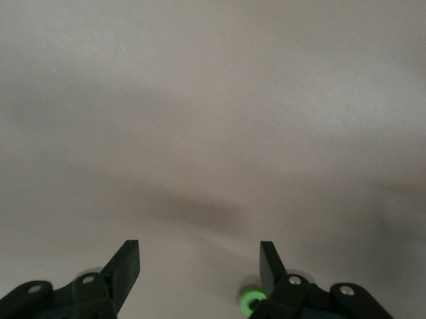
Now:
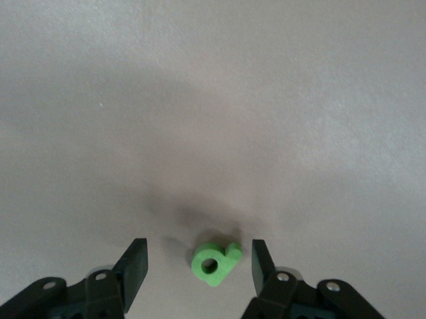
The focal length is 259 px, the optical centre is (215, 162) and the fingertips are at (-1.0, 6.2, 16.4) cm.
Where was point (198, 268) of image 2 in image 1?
[244, 306]
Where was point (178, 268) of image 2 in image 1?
[228, 307]
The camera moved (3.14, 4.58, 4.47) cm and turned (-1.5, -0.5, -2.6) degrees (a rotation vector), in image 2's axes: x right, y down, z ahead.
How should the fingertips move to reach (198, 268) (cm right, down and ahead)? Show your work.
Match in image 1: (244, 306)
Lens distortion: small
Corrected for the turn = (244, 306) rotated by (1.5, 0.5, 2.6) degrees = (240, 299)
Shift in x = 240 − 198 = 42 px
Pixels from centre = 240 − 215 = 25 px
Depth = (focal length × move right − pixels from centre × move ahead) ÷ shift = (259 × 3.14 − 25 × 4.47) ÷ 42 = (813.26 − 111.75) ÷ 42 = 701.51 ÷ 42 = 16.7 cm
Right of the camera = (x − centre x) × depth ÷ focal length = (198 − 215) × 16.7 ÷ 259 = -1.1 cm
Down from the camera = (y − centre y) × depth ÷ focal length = (268 − 162) × 16.7 ÷ 259 = 6.8 cm
Offset = (right, down, depth) − fingertips = (-1.1, 6.8, 16.7) − (-1.0, 6.2, 16.4) = (-0.1, 0.6, 0.3) cm
Between the fingers? yes
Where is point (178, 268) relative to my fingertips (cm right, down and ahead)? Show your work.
Match in image 1: (228, 307)
Lens distortion: small
Corrected for the turn = (228, 307) rotated by (1.5, 0.5, 2.6) degrees = (224, 299)
Shift in x = 224 − 178 = 46 px
Pixels from centre = 224 − 215 = 9 px
Depth = (focal length × move right − pixels from centre × move ahead) ÷ shift = (259 × 3.14 − 9 × 4.47) ÷ 46 = (813.26 − 40.23) ÷ 46 = 773.03 ÷ 46 = 16.8 cm
Right of the camera = (x − centre x) × depth ÷ focal length = (178 − 215) × 16.8 ÷ 259 = -2.4 cm
Down from the camera = (y − centre y) × depth ÷ focal length = (268 − 162) × 16.8 ÷ 259 = 6.9 cm
Offset = (right, down, depth) − fingertips = (-2.4, 6.9, 16.8) − (-1.0, 6.2, 16.4) = (-1.4, 0.7, 0.4) cm
Between the fingers? yes
